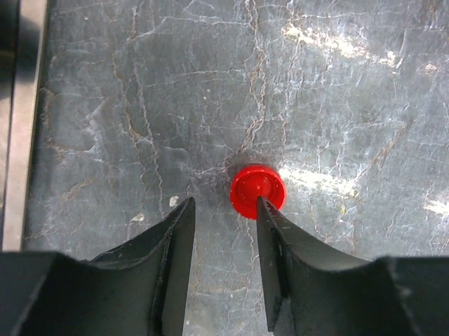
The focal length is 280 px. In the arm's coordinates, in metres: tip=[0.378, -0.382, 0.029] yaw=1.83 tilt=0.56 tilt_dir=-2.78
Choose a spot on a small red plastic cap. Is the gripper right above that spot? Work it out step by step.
Small red plastic cap: at (257, 180)
Where the gripper would land: (227, 193)
Offset right in the picture ≈ 0.017 m
Offset up in the picture ≈ 0.012 m
Picture right, in the arm's axes = (cos(yaw), sin(yaw)) = (cos(1.83), sin(1.83)) = (-0.256, 0.967)
Picture up, in the arm's axes = (-sin(yaw), cos(yaw)) = (-0.967, -0.256)
Move = offset right × picture right + offset up × picture up = 0.017 × (-0.256, 0.967) + 0.012 × (-0.967, -0.256) = (-0.016, 0.013) m
Target = tip + move = (0.378, -0.382) + (-0.016, 0.013) = (0.362, -0.369) m
Length of the move = √((-0.016)² + 0.013²) = 0.021 m
Lined up (within 0.02 m)? 0.021 ≥ 0.02, so no
